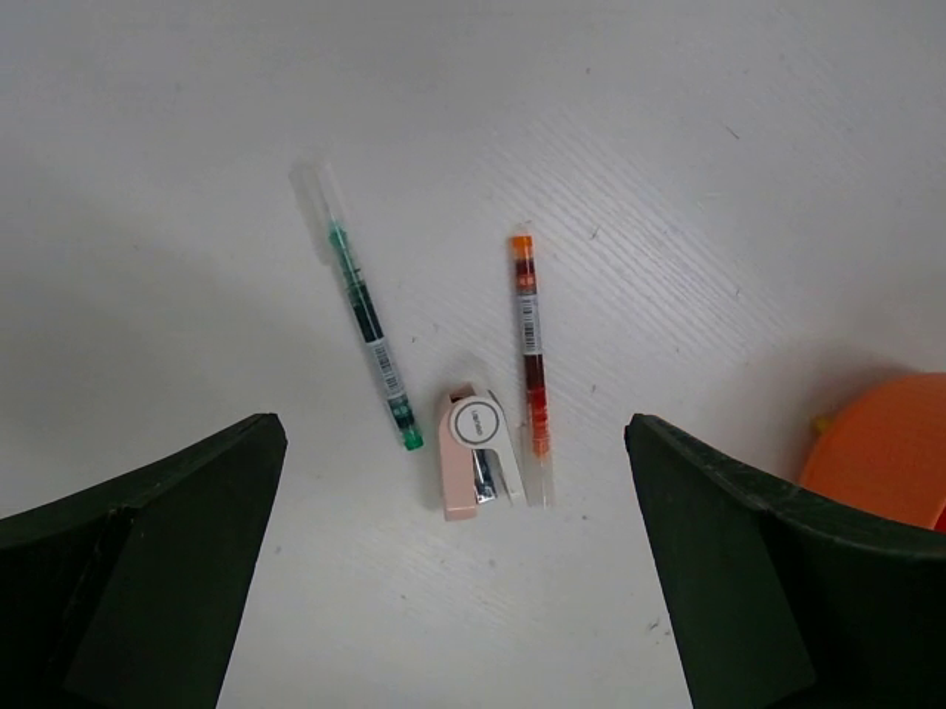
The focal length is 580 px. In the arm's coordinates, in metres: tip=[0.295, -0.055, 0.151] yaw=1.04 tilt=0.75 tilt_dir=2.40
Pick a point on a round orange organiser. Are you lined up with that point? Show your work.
Round orange organiser: pixel (878, 458)
Spot straight below the gripper: (413, 351)
Error right in the picture ≈ 0.217 m
Error up in the picture ≈ -0.051 m
Picture right, in the arm's axes = (cos(yaw), sin(yaw)) = (cos(1.04), sin(1.04)) = (0.506, 0.862)
Picture up, in the arm's axes = (-sin(yaw), cos(yaw)) = (-0.862, 0.506)
Move = error right × picture right + error up × picture up = 0.217 × (0.506, 0.862) + (-0.051) × (-0.862, 0.506) = (0.154, 0.161) m
Target = tip + move = (0.295, -0.055) + (0.154, 0.161) = (0.449, 0.106) m
Length of the move = √(0.154² + 0.161²) = 0.223 m
Lined up (within 0.02 m)? 0.223 ≥ 0.02, so no
